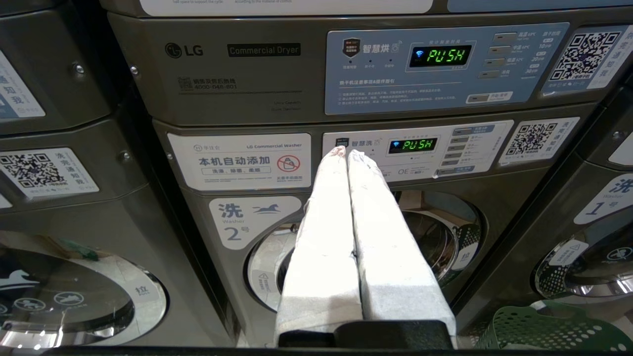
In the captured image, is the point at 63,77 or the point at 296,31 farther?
the point at 63,77

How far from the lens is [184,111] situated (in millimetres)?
388

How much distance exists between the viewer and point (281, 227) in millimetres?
590

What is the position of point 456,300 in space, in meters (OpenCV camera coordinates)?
(0.456, 0.389, 1.055)

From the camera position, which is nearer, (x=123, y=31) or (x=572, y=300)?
(x=123, y=31)

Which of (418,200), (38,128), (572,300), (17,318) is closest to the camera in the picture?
(38,128)

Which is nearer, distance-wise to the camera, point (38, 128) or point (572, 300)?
point (38, 128)

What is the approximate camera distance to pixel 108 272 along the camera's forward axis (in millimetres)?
643

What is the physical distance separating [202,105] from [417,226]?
1.555ft

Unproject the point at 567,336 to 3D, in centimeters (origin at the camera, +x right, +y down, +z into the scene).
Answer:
(78.0, 48.3, 100.2)

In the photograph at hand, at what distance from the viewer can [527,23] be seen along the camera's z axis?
356mm

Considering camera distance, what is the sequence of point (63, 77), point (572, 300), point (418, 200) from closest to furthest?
point (63, 77) < point (418, 200) < point (572, 300)

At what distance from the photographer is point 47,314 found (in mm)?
742

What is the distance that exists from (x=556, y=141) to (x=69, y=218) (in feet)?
2.59

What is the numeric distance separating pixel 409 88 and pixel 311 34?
0.14 m

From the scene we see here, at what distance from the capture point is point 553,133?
50.7 cm

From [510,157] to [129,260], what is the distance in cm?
71.5

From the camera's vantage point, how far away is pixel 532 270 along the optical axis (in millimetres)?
822

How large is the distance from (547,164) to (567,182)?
0.10 m

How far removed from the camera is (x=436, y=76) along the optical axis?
0.39 metres

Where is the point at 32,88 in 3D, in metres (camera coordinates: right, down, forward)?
(-0.317, -0.104, 0.363)

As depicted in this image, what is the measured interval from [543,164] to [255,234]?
1.705ft

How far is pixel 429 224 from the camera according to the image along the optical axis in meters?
0.66
